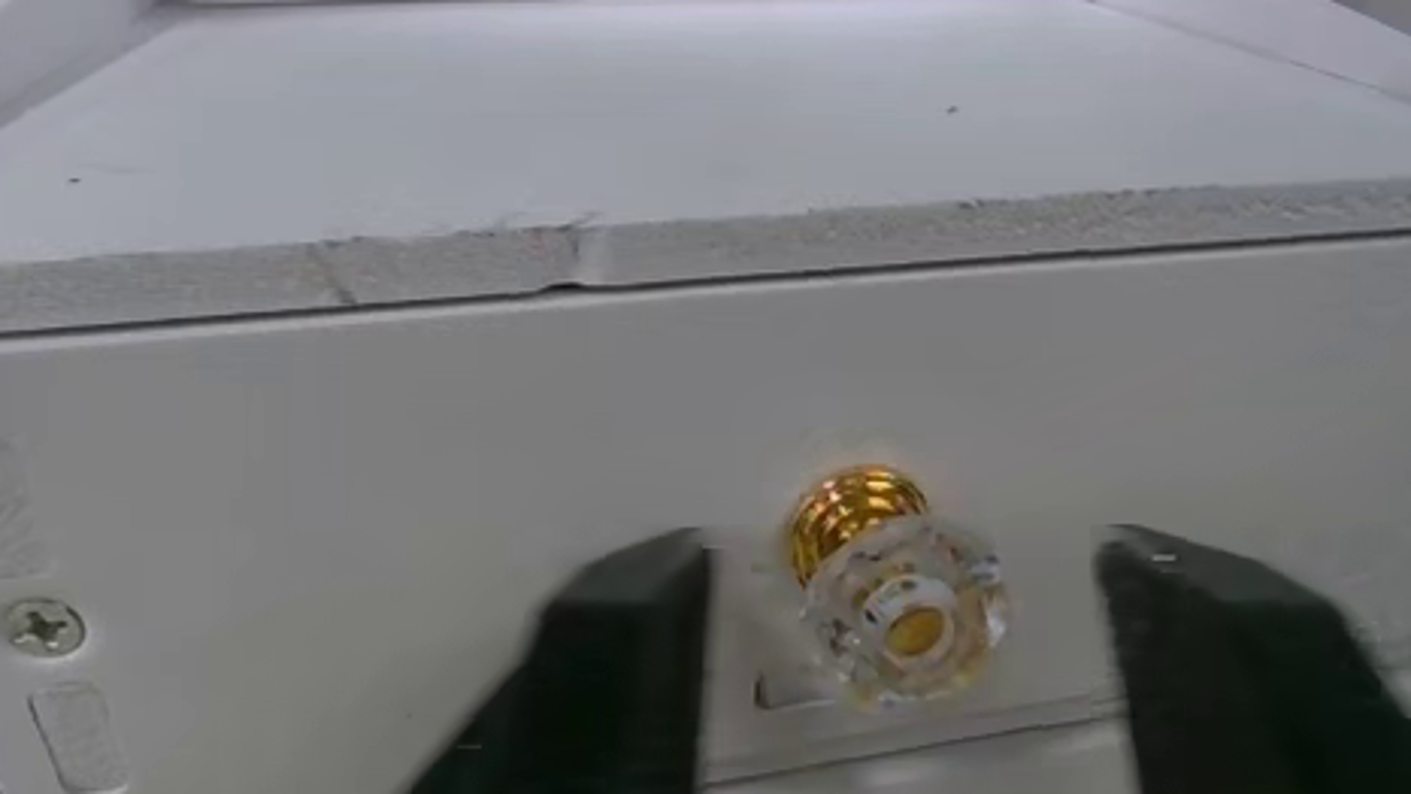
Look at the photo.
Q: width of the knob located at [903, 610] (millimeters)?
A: Roughly 19 mm
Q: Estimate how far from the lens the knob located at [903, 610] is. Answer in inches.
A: Roughly 4.2 in
